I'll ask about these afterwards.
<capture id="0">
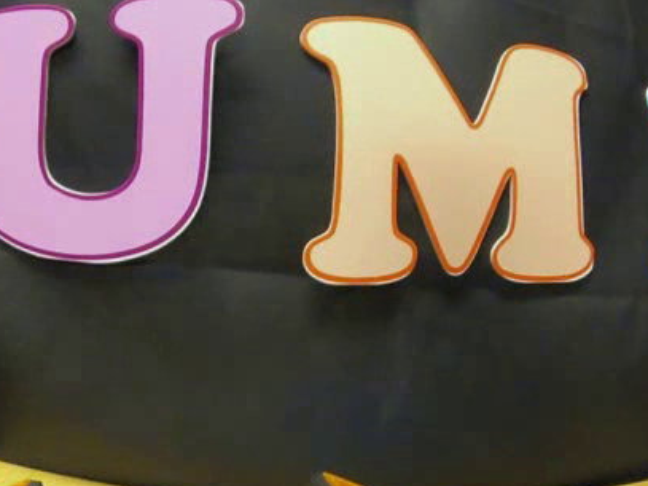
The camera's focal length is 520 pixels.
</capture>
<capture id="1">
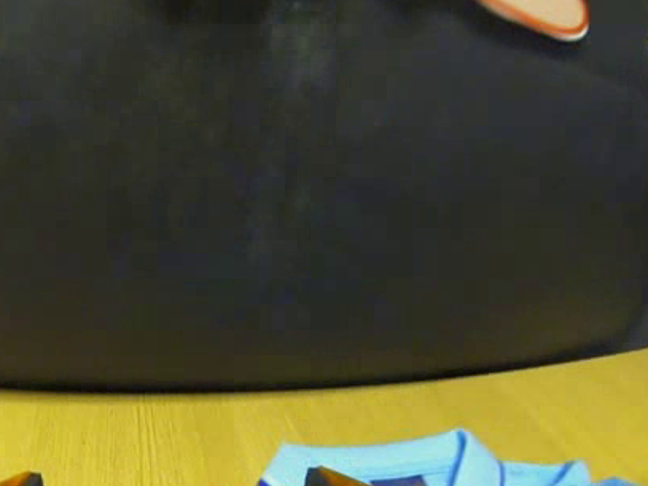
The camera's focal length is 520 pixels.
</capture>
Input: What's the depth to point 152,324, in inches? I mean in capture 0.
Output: 18.9 inches.
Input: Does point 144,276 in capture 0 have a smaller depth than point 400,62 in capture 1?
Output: No.
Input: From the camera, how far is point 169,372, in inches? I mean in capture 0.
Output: 19.4 inches.
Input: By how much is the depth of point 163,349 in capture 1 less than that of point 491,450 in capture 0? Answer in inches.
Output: 9.1 inches.
